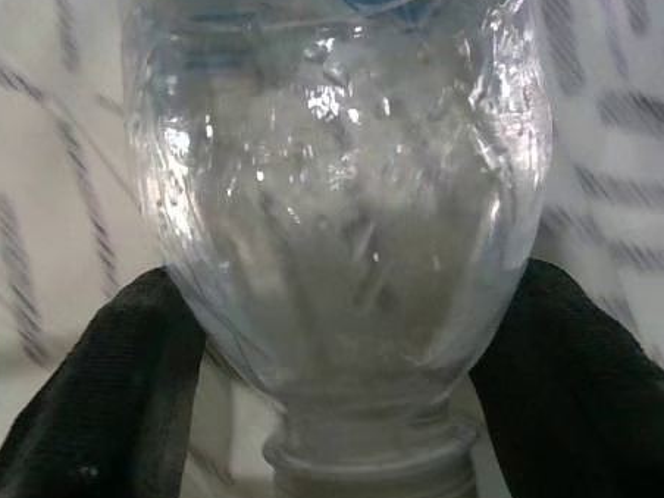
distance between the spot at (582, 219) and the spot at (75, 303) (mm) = 105
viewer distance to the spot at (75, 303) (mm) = 116
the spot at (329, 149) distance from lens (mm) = 77
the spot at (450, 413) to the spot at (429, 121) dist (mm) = 40
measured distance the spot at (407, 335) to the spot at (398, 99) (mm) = 31
